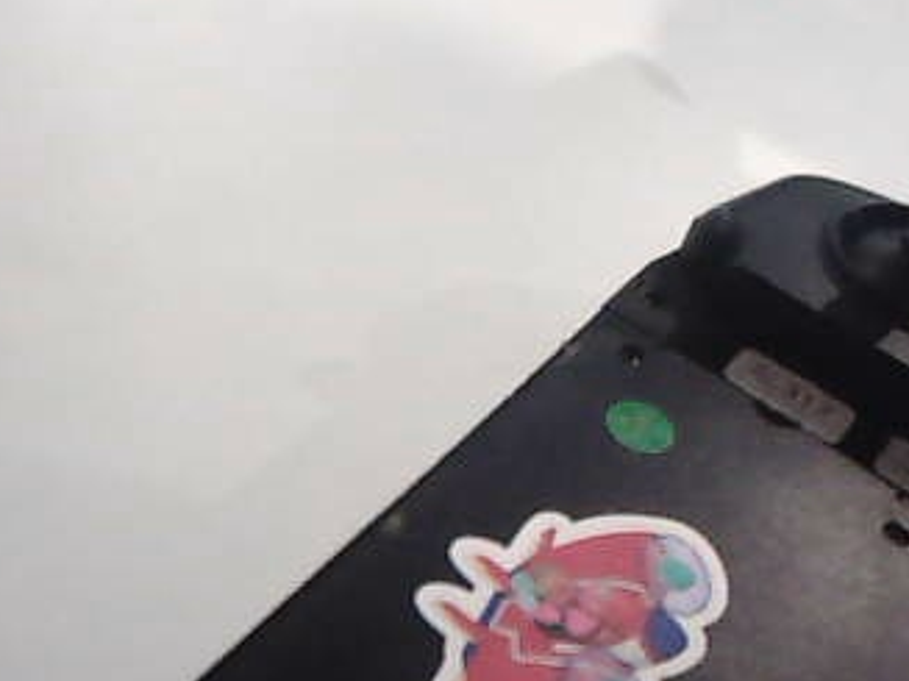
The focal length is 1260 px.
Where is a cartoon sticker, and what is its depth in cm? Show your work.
Location: (565, 643)
Endpoints: (444, 641), (708, 649)
Apparent size = sqrt((708 - 444)**2 + (649 - 641)**2) = 264 px
True size ~ 3.4 cm
Depth = focal length * true size / apparent size = 1260 * 3.4 / 264 = 16.2 cm
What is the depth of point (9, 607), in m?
0.164
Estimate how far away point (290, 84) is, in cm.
24.3
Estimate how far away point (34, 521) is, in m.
0.172
